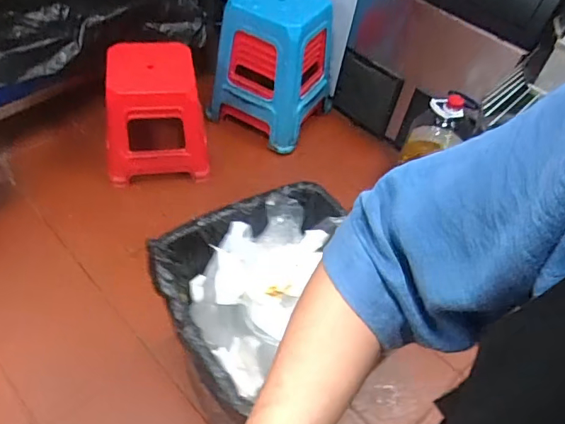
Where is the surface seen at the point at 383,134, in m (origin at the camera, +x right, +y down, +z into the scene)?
(0.379, -0.289, 1.840)

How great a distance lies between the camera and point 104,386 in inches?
49.34

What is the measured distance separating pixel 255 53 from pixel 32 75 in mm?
685

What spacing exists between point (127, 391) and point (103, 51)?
1052mm

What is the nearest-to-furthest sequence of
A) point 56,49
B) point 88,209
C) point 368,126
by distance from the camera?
point 56,49
point 88,209
point 368,126

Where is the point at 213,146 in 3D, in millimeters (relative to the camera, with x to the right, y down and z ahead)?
(-235, -225, 1676)

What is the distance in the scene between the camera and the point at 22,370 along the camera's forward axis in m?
1.214

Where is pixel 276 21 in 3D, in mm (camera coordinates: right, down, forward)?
(-18, -580, 1499)

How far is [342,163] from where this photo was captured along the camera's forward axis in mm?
1824

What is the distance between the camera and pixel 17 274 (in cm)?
135.8

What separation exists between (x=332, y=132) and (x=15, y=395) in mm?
1284

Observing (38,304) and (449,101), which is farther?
(449,101)

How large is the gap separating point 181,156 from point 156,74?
0.882ft

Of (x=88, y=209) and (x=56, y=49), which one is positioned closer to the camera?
(x=56, y=49)

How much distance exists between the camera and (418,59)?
1.678m

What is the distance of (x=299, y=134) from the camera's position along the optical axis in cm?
181.3

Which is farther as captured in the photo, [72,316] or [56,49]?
[56,49]

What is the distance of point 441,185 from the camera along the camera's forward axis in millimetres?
310

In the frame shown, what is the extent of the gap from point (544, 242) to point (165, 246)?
750mm

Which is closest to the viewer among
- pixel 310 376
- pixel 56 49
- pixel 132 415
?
pixel 310 376

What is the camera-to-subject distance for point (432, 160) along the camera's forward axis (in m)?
0.333

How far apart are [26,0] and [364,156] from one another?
119.5cm

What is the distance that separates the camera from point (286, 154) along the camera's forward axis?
71.90 inches
